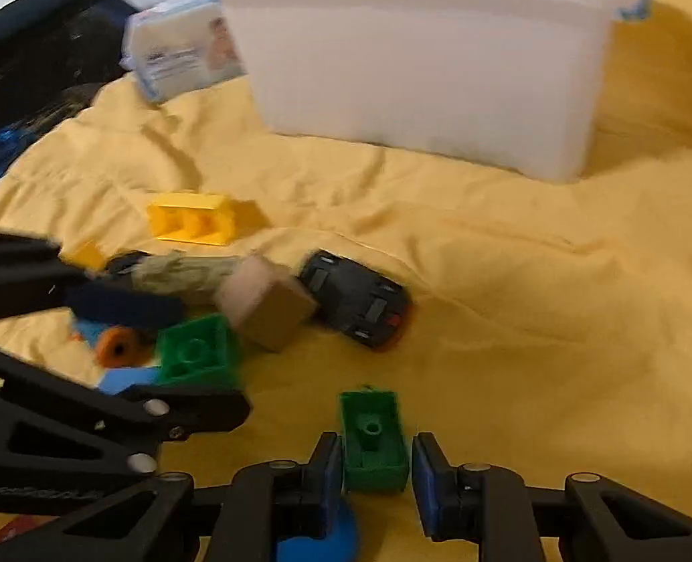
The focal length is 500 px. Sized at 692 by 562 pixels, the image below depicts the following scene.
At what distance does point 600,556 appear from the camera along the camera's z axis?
58 millimetres

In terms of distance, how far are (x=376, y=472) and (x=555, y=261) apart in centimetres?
14.4

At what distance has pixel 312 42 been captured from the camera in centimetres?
29.2

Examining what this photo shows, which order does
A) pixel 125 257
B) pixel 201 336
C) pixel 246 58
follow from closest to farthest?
pixel 201 336, pixel 125 257, pixel 246 58

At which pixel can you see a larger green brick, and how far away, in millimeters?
[196,354], 208 millimeters

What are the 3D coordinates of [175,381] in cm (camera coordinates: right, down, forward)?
(-7.0, 4.0, 19.3)

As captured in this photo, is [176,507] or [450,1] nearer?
[176,507]

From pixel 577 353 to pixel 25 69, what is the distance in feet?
3.663

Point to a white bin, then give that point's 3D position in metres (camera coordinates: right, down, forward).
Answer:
(430, 46), at (0.046, -0.134, 0.260)

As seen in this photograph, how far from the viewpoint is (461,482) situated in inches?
3.82

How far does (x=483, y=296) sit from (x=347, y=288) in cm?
6.4

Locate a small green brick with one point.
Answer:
(373,447)

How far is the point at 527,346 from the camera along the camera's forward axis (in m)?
0.203

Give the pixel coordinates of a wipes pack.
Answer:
[183,46]

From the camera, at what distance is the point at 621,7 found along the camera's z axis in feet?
0.604

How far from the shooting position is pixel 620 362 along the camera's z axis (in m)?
0.189

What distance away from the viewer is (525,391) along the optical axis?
0.621 ft

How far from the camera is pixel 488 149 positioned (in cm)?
30.3

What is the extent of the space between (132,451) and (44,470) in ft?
0.094

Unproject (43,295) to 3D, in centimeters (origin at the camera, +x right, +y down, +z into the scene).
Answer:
(-12.0, 0.3, 17.3)

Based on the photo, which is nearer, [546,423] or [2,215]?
[546,423]
